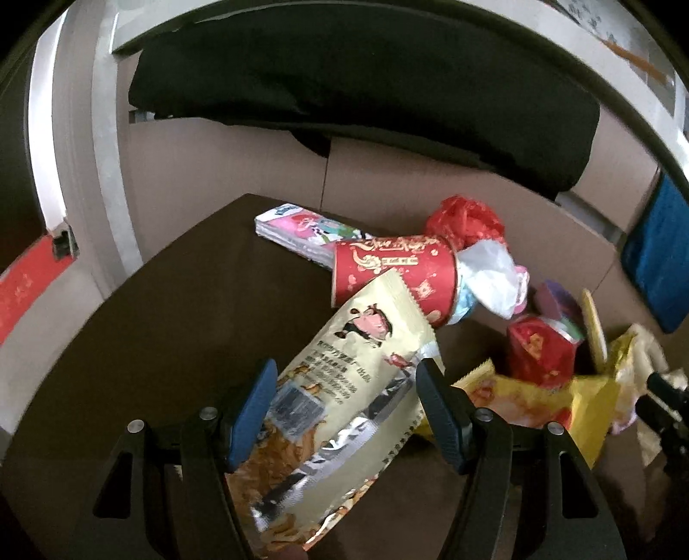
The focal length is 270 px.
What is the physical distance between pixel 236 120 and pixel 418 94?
0.715 feet

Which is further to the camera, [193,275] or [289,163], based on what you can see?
[289,163]

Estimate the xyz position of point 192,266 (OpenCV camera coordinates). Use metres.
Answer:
(-0.132, -0.021, 0.202)

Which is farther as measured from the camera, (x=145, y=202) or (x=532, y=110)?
(x=145, y=202)

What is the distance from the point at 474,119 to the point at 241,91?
25.9cm

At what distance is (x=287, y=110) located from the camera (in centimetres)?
23.8

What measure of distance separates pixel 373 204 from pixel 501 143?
17.2 centimetres

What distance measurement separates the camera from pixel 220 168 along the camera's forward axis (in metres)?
0.34

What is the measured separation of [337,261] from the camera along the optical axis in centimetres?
16.7

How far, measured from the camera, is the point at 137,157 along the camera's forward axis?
35.5 cm

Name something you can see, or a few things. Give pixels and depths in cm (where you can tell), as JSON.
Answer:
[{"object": "pink tissue pack", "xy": [301, 228], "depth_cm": 23.3}, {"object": "red paper cup", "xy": [373, 260], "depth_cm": 16.8}, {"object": "cream snack wrapper", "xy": [344, 387]}]

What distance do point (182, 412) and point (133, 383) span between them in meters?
0.04

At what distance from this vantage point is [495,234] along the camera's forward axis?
9.89 inches

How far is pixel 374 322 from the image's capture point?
0.13 meters

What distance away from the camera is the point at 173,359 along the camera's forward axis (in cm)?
13.8

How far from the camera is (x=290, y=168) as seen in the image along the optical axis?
1.032 ft

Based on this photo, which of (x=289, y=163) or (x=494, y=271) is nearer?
(x=494, y=271)

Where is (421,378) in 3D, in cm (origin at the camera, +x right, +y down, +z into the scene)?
(3.3, 3.7, 10.6)
